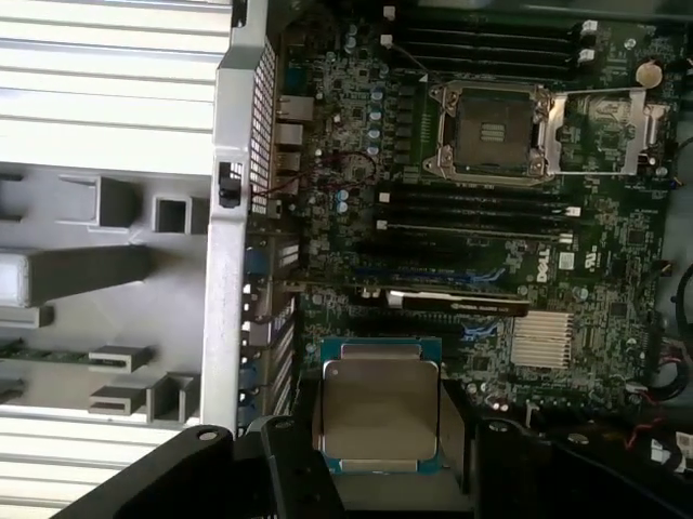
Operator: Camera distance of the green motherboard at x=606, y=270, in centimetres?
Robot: approximately 33.9 centimetres
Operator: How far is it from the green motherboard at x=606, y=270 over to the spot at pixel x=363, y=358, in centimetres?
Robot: approximately 27.3 centimetres
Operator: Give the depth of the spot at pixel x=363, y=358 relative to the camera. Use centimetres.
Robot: approximately 15.7 centimetres
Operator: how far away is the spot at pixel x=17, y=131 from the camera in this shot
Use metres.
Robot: approximately 0.358 metres
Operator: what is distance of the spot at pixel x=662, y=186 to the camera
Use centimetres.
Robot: approximately 33.3 centimetres
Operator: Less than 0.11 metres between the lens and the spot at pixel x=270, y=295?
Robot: no
